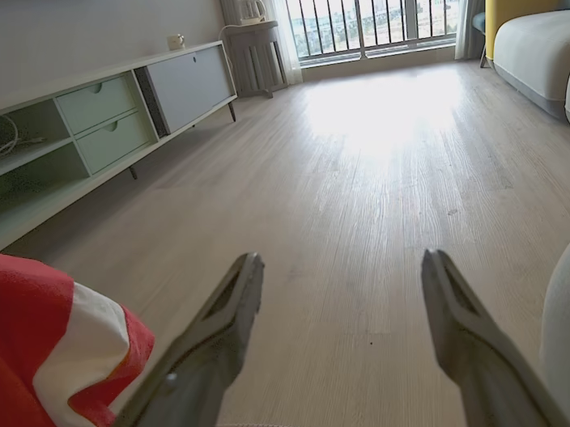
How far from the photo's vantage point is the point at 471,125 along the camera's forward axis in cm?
167.7

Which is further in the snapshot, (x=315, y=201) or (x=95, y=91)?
(x=95, y=91)

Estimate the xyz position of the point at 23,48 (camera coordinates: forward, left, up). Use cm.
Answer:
(173.0, 106.0, 67.5)

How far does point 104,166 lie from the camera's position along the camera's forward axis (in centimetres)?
162.7

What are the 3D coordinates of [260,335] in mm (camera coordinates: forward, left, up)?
(869, 50, -257)

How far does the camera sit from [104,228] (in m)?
1.595

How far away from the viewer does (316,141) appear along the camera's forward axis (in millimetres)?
1970

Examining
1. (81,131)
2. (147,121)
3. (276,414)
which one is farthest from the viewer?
(147,121)

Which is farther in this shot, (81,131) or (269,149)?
(269,149)

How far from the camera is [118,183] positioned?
81.28 inches

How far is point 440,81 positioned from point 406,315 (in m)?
2.243

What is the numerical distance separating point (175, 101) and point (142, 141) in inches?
12.11

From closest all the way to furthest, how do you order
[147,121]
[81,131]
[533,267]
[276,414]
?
[276,414], [533,267], [81,131], [147,121]

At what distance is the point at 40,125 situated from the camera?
1.480 metres

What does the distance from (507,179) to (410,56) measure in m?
2.437

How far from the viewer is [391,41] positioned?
11.362ft

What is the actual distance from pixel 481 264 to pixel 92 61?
79.52 inches

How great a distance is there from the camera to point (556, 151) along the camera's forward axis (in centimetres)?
126.7

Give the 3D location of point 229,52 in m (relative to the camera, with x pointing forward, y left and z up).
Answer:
(3.290, 0.446, 1.317)

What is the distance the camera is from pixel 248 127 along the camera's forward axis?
2496 mm

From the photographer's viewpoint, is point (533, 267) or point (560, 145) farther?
point (560, 145)

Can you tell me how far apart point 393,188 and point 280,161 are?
2.101ft

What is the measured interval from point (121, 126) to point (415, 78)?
2021mm
